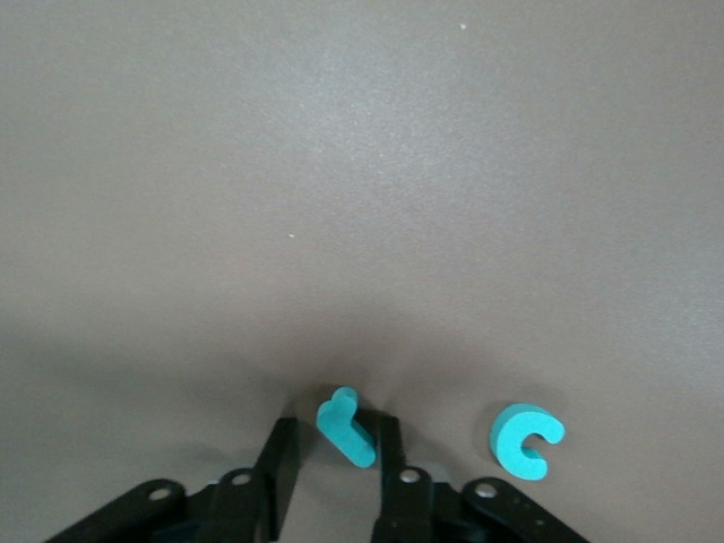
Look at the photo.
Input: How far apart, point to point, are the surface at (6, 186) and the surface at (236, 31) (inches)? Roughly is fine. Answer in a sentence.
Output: The distance from the surface at (6, 186) to the surface at (236, 31) is 4 in.
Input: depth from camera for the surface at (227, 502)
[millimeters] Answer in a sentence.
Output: The range from the camera to the surface at (227, 502) is 105 mm.
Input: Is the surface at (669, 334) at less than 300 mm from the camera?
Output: Yes
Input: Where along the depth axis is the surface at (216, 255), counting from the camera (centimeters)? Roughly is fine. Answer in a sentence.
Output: From the lens, the surface at (216, 255) is about 15 cm away.
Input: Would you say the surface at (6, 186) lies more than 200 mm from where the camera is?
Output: No
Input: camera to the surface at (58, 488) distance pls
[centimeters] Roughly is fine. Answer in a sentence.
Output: The estimated depth of the surface at (58, 488) from the camera is 16 cm.
